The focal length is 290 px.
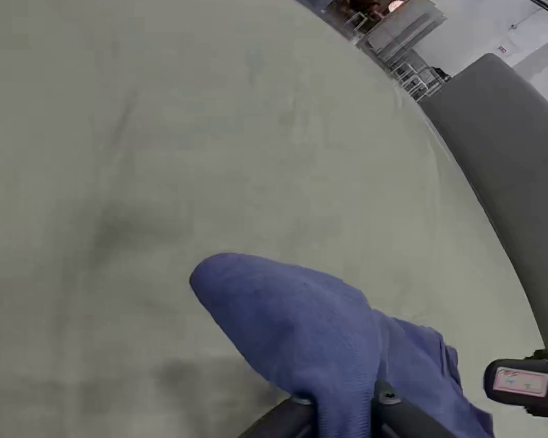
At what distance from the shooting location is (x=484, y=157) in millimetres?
988

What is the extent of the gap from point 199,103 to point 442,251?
0.453 m

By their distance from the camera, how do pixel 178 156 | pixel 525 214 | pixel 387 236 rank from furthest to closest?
pixel 525 214, pixel 387 236, pixel 178 156

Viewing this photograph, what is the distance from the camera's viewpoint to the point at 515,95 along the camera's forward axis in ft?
2.977

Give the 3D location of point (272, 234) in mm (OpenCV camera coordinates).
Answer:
(-1, 13, 256)

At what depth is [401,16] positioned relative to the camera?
5.321 m

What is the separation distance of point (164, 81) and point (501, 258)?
990mm

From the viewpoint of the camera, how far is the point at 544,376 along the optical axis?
144 millimetres

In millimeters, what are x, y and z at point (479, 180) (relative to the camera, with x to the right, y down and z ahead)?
(815, -180, 987)

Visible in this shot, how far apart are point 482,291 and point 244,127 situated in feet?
1.782

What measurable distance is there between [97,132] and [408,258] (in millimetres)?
386

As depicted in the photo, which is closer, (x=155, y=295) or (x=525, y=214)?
(x=155, y=295)

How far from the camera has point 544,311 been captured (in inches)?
24.68

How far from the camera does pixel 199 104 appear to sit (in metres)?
0.297

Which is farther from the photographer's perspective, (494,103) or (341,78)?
(494,103)

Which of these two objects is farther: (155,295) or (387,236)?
(387,236)

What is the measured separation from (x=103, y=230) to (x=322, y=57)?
2.366 feet

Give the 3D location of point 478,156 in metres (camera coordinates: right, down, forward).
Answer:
(0.835, -0.290, 1.016)

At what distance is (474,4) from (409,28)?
7.709 ft

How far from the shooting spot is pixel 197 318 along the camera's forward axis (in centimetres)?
17.6

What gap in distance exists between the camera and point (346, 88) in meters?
0.658

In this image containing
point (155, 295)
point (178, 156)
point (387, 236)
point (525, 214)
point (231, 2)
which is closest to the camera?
point (155, 295)

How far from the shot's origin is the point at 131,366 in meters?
0.138
